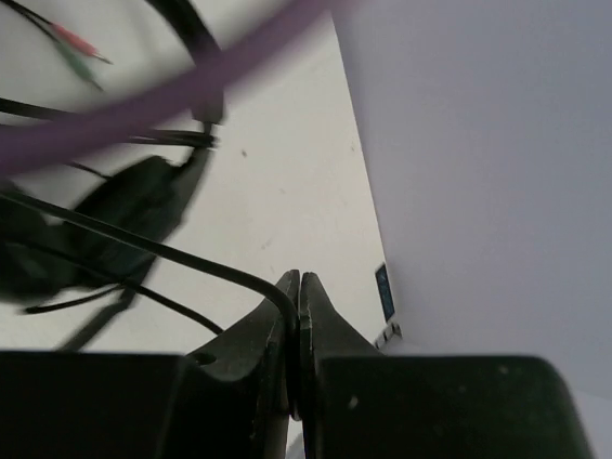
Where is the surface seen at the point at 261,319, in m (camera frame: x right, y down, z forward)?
(-0.010, 0.021, 0.097)

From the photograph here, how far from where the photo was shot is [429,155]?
58.1cm

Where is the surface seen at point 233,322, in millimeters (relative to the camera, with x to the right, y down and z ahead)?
(-82, 105, 485)

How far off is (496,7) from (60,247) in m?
0.47

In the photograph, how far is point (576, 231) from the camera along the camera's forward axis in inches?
19.94

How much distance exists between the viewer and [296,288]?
12.3cm

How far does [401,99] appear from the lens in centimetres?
56.8

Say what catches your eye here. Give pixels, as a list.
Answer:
- thin cord (167, 249)

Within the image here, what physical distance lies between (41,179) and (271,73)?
0.27 metres

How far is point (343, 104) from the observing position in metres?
0.60

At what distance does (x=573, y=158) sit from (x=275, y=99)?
1.148ft

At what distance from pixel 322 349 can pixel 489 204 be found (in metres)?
0.54

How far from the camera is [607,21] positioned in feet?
1.30

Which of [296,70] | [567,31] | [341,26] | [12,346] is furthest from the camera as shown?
[341,26]

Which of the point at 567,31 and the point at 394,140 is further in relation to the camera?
the point at 394,140

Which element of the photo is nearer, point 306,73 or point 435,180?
point 306,73

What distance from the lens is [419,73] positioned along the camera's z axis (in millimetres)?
535

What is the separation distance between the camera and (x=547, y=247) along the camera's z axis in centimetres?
53.9
